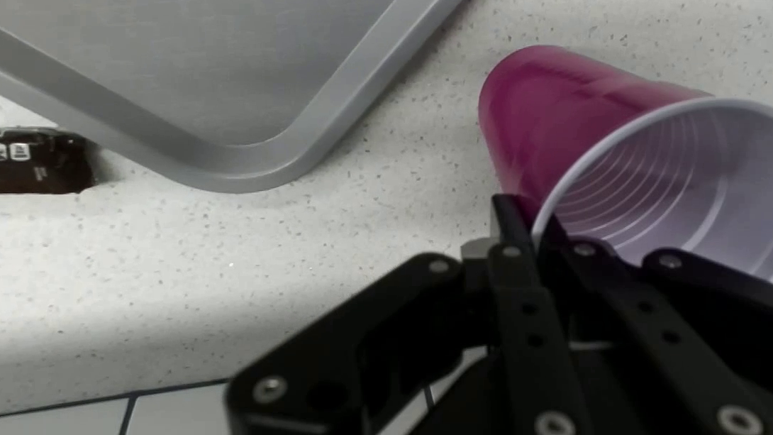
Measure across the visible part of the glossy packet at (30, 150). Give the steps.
Actual size ≈ 3.2 cm
Edge pixels: (30, 127), (30, 193)
Size in pixels = 193 − 127 = 66 px
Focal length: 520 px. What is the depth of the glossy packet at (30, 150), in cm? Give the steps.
Depth = focal length × actual size ÷ size in pixels = 520 × 3.2 ÷ 66 = 25.2 cm
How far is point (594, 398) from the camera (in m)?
0.084
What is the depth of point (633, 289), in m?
0.104
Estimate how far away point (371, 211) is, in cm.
31.8
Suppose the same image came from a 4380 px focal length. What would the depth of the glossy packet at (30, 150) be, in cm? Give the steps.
Depth = focal length × actual size ÷ size in pixels = 4380 × 3.2 ÷ 66 = 212.4 cm
